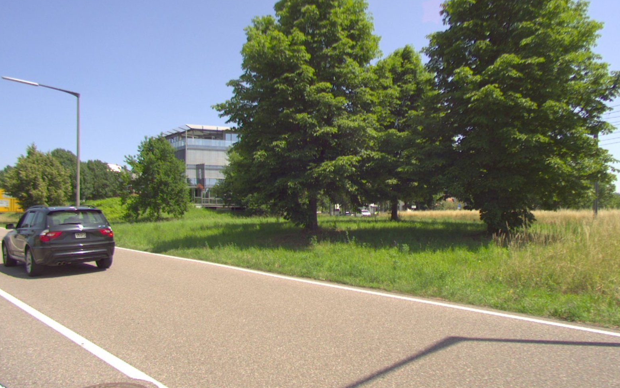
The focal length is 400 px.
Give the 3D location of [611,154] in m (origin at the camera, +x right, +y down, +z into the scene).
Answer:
(9.86, -1.26, 12.64)

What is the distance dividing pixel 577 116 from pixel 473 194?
4.13m

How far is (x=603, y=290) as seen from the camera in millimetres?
6444

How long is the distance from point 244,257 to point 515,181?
869cm

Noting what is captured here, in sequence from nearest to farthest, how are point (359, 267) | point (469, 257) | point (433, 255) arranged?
point (359, 267) < point (469, 257) < point (433, 255)

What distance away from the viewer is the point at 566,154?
13254 mm

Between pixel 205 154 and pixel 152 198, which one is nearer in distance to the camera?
pixel 152 198

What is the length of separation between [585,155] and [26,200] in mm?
60343

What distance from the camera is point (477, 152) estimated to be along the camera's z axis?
13782 mm

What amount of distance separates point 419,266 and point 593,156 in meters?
7.53

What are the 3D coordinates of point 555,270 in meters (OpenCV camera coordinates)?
(4.49, 1.36, 7.04)

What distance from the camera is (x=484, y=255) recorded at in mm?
10769

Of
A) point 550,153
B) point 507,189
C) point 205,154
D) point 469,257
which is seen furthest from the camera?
point 205,154

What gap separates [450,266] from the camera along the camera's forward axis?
8.82 metres

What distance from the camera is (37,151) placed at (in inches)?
2128

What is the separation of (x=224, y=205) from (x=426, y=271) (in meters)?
66.0

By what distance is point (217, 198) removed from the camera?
6232 centimetres

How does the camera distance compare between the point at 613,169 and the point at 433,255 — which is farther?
the point at 613,169

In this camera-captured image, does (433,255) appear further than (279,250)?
No

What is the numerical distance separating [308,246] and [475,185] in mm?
6878

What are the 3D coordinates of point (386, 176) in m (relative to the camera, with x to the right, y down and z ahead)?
(3.19, -0.69, 16.50)

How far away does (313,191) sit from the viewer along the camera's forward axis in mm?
14141

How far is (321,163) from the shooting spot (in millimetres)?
15497
